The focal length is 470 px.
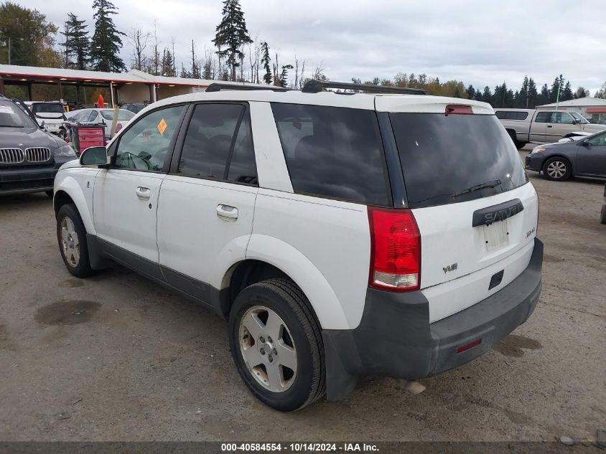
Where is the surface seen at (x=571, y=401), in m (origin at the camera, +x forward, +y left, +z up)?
(2.91, -1.68, -1.09)

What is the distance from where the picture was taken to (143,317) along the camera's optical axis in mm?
4013

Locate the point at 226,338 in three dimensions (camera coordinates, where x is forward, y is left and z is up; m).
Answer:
(3.66, 0.60, -0.87)

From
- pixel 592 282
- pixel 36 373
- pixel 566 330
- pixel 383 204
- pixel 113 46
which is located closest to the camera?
pixel 383 204

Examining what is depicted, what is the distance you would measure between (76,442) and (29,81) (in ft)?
128

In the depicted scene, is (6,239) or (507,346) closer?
(507,346)

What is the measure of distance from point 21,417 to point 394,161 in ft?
8.28

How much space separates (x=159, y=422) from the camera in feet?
8.71

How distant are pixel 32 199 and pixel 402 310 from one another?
8901 mm

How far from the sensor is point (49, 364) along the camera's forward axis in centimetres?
322

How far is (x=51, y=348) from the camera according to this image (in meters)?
3.45

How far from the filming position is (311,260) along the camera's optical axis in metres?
2.42

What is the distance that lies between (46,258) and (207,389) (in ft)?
11.6

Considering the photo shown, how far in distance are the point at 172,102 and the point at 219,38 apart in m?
67.6

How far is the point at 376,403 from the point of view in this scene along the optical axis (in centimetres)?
290

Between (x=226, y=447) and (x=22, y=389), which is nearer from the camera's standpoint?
(x=226, y=447)

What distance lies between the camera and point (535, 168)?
518 inches

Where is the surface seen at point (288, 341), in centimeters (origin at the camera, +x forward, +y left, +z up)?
(266, 8, -66)

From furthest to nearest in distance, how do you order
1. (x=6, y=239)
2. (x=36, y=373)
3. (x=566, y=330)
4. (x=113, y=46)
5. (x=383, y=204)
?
(x=113, y=46), (x=6, y=239), (x=566, y=330), (x=36, y=373), (x=383, y=204)

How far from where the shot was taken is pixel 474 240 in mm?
2441

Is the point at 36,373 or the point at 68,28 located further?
the point at 68,28

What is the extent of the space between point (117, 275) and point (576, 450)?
169 inches

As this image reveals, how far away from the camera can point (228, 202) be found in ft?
9.47
